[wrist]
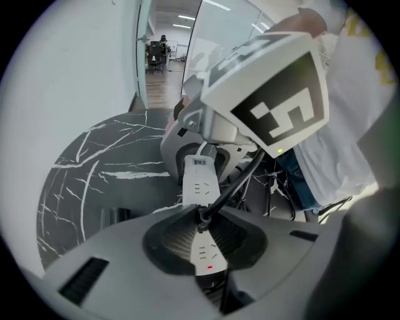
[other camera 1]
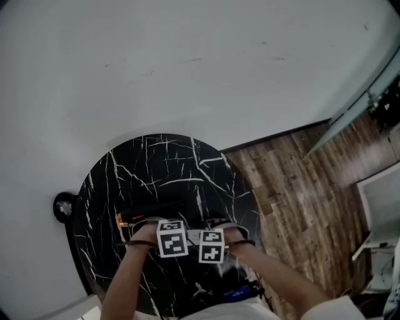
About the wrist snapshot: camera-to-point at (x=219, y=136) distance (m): 0.077
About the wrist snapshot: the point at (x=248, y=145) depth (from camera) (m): 0.117
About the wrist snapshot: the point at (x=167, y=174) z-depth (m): 0.168
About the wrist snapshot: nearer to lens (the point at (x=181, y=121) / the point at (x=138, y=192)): point at (x=181, y=121)
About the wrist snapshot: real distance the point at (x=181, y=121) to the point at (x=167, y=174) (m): 0.110
